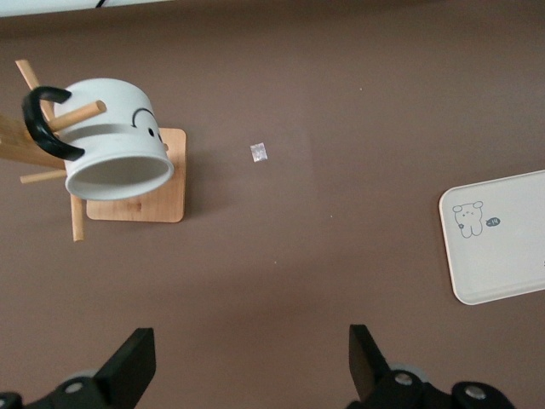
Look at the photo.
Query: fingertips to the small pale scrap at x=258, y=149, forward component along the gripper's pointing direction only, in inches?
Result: 16.9in
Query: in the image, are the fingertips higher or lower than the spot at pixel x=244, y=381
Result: higher
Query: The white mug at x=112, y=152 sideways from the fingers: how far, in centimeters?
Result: left 12.8cm
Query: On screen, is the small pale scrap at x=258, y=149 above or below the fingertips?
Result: above
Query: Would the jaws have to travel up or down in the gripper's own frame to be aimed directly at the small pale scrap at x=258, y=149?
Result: up
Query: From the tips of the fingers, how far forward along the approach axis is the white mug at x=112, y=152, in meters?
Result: 0.124m
